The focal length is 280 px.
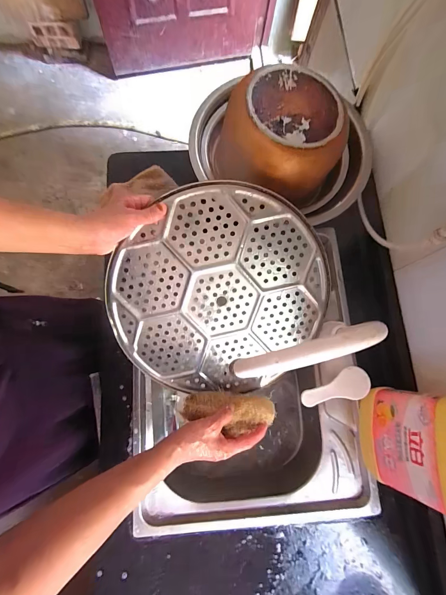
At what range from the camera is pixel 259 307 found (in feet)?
1.634

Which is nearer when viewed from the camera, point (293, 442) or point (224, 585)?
point (224, 585)

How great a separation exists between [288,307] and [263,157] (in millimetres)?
250

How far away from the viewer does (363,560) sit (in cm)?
47.3

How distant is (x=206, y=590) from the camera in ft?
1.510

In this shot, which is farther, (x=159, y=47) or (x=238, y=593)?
(x=159, y=47)

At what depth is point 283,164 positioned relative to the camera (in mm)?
446

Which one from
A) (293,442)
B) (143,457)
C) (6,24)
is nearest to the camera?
(143,457)

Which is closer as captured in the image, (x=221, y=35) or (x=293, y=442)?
(x=293, y=442)

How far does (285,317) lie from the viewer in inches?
19.99

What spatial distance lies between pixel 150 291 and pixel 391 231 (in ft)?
1.611

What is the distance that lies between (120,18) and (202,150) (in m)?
1.296

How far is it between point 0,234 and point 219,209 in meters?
0.289

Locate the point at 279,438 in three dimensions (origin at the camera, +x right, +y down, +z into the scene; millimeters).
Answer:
(121, 299, 607)

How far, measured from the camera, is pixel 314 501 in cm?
49.6

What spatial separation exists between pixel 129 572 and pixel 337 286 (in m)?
0.615

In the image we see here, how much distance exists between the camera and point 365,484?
0.490 metres

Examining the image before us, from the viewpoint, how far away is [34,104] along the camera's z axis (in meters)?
1.348

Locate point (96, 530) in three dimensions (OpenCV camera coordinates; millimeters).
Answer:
(-145, 266, 326)

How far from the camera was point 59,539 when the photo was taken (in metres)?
0.303

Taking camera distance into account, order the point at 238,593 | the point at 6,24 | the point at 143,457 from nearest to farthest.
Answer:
the point at 143,457 < the point at 238,593 < the point at 6,24

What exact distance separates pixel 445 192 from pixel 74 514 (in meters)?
0.729

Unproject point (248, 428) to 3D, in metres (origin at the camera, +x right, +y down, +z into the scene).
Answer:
(0.044, 0.224, 0.489)
